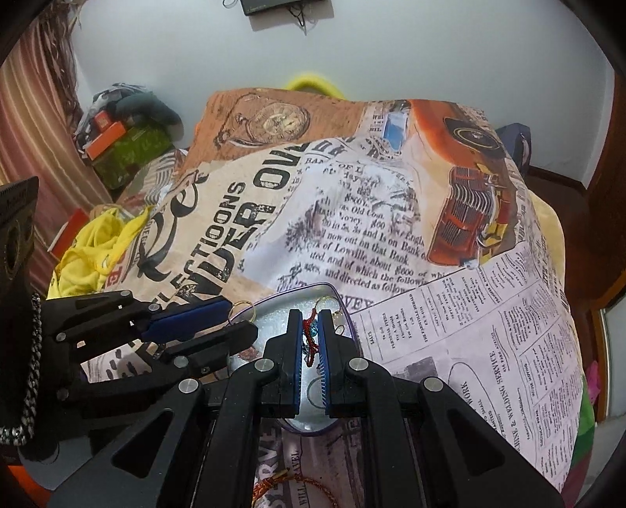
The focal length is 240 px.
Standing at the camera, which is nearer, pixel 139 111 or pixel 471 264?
pixel 471 264

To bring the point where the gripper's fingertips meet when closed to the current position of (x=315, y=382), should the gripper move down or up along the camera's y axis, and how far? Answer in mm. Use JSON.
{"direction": "down", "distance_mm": 41}

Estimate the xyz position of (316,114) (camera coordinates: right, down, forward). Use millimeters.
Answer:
(24, -304, 444)

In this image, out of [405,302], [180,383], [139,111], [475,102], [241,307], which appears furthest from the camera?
[139,111]

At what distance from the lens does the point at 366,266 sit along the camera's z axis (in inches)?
7.74

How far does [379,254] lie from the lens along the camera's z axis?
0.643 feet

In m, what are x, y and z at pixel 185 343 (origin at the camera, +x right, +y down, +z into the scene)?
(-0.057, 0.040, 0.100)

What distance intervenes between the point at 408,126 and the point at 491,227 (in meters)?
0.348

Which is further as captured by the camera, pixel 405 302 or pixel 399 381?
pixel 405 302

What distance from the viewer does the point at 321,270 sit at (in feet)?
0.643

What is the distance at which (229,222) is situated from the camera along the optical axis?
9.58 inches

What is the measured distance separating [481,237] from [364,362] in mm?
207

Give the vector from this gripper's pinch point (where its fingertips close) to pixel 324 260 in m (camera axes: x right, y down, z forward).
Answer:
(0.015, -0.035, 0.070)

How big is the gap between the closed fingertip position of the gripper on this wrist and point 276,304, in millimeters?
47

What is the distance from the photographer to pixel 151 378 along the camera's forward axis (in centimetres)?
7.6

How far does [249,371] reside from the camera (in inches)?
2.93

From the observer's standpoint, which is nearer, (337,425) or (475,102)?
(337,425)

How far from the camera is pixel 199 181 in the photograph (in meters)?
0.278

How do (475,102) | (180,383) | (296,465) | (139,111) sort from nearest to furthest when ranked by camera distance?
(180,383) < (296,465) < (475,102) < (139,111)

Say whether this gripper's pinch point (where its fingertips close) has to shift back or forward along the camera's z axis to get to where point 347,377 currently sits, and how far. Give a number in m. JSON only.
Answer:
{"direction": "back", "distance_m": 0.053}

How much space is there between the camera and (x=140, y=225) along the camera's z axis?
1.627 feet

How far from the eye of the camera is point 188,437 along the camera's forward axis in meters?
0.048

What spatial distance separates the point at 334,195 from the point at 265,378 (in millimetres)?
179

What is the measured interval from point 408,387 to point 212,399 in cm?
6.5

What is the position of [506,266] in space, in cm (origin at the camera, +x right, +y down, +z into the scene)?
(18.8, 0.7, 16.8)

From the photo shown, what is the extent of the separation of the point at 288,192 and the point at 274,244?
0.209 feet
